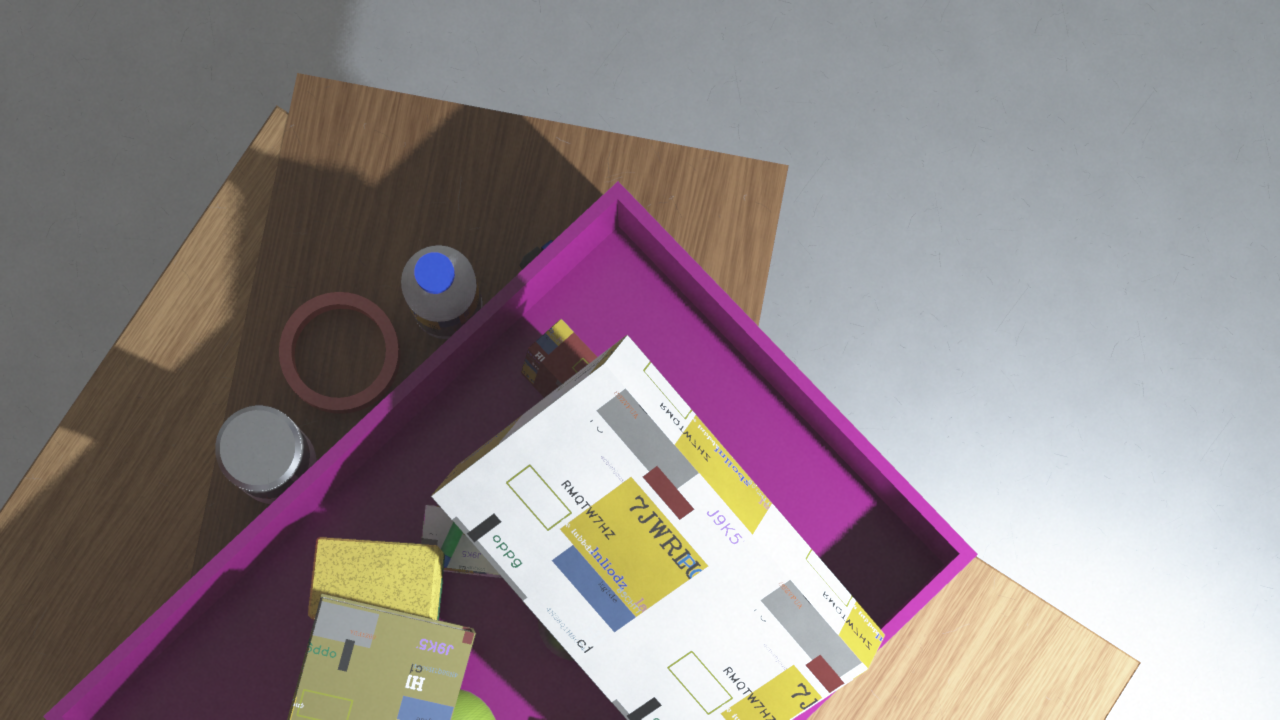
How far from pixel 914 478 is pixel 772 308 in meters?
0.228

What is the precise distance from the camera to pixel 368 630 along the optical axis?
7.486 feet

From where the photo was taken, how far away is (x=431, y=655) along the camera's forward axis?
7.526 feet

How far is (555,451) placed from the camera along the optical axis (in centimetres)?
224.0

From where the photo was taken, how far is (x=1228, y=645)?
308.8 centimetres

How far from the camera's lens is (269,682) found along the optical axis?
7.933 feet

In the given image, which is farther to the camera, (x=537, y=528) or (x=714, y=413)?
(x=714, y=413)

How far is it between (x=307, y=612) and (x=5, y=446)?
798mm

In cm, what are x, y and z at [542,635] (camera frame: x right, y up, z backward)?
(-7.6, -21.5, -236.7)

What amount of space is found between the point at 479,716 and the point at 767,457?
315 mm

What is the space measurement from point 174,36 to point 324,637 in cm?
108.1

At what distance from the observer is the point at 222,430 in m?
2.327

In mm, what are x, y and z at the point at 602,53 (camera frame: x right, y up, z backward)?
(-39, 321, -3173)

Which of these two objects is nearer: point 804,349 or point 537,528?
point 537,528

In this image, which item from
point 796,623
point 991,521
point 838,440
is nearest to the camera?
point 796,623

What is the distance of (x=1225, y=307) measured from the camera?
10.290 feet

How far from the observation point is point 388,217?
8.113 feet
